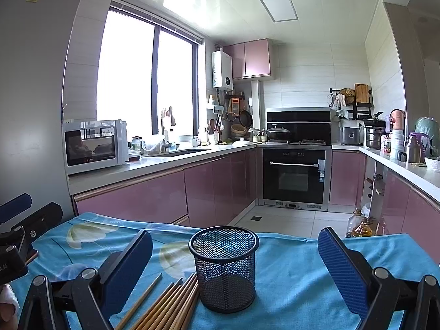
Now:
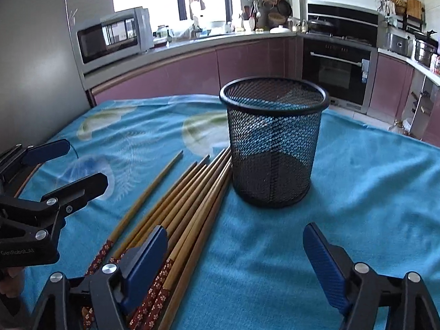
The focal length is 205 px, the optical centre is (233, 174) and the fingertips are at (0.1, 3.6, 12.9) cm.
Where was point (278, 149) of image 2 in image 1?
[229, 274]
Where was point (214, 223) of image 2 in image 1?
[189, 324]
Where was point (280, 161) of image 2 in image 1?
[231, 282]
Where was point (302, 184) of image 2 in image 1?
[249, 296]
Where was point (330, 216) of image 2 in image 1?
[270, 314]
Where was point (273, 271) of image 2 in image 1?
out of view
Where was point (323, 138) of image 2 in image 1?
[268, 259]
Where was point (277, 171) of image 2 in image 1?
[228, 290]
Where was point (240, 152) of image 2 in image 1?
[204, 276]
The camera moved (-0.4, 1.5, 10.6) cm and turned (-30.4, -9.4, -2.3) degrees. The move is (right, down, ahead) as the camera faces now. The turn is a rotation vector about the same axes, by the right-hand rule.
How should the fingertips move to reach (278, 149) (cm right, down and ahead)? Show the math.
Same point in image 1: (229, 274)
Lens distortion: too large to triangulate
Depth by eye ≈ 14.8 cm
Right of the camera = (x - centre x) * depth / focal length = (278 - 233) * 14.8 / 205 = 3.2 cm
Down from the camera = (y - centre y) * depth / focal length = (149 - 174) * 14.8 / 205 = -1.8 cm
Offset = (right, down, depth) - fingertips = (3.2, -1.8, 14.8) - (0.1, 3.6, 12.9) = (3.1, -5.4, 1.9) cm
Is that point where the fingertips would close? no
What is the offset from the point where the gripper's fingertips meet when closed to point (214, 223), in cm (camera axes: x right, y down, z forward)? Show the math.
Same point in image 1: (189, 324)
Lens distortion: too large to triangulate
Depth by eye ≈ 18.0 cm
Right of the camera = (x - centre x) * depth / focal length = (214 - 233) * 18.0 / 205 = -1.7 cm
Down from the camera = (y - centre y) * depth / focal length = (223 - 174) * 18.0 / 205 = 4.3 cm
Offset = (right, down, depth) - fingertips = (-1.7, 4.3, 18.0) - (0.1, 3.6, 12.9) = (-1.8, 0.7, 5.1) cm
Is that point where the fingertips would close? no
